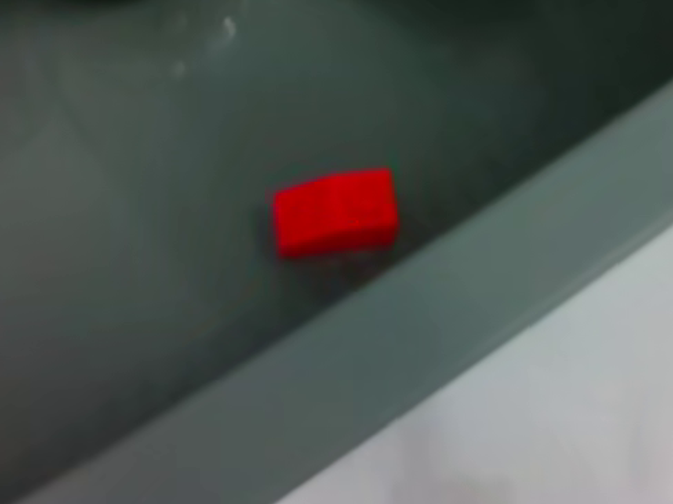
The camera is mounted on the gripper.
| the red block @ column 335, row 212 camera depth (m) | 0.216 |
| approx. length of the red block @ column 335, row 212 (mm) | 33 |
